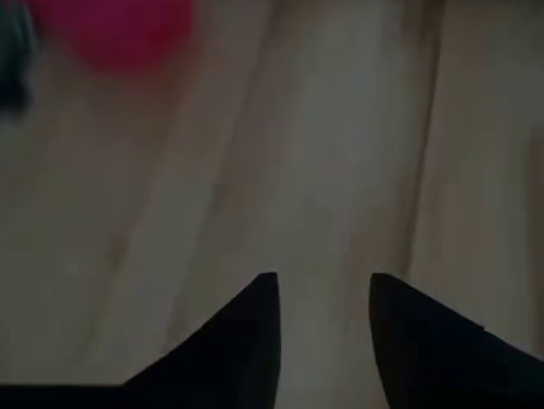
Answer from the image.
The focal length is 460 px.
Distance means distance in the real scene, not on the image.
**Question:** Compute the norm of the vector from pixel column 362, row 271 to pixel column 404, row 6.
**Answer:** approximately 23.5 centimeters

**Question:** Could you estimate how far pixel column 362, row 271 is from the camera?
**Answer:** approximately 29.1 centimeters

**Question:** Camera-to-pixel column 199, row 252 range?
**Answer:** approximately 31.4 centimeters

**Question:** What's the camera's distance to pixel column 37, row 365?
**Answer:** approximately 29.6 centimeters

